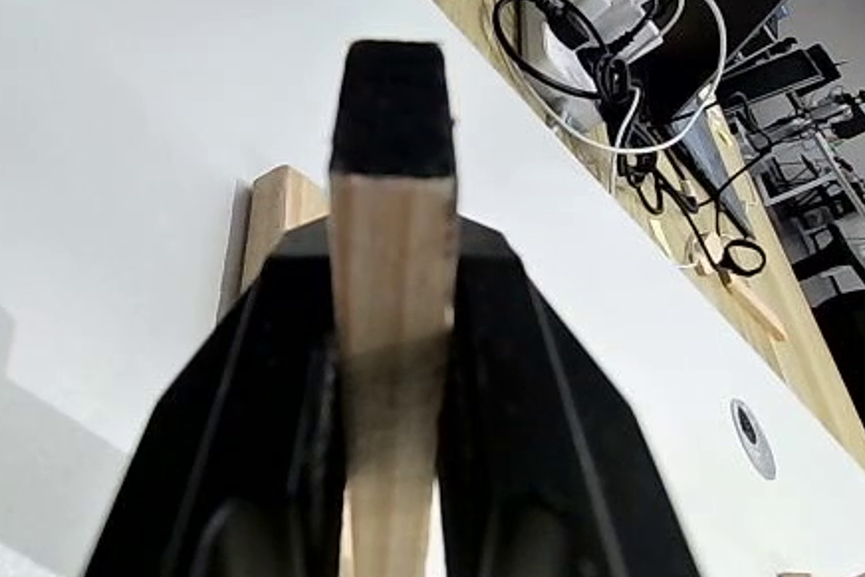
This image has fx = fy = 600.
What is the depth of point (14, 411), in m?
0.14
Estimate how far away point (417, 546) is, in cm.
8.4
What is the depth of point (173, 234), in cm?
18.9
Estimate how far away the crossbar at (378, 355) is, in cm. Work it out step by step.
Actual size ≈ 1.2 cm
Endpoints: (338, 355), (447, 355)
Size in the image = 447 − 338 = 109 px
Depth = focal length × actual size ÷ size in the image = 600 × 1.2 ÷ 109 = 6.6 cm
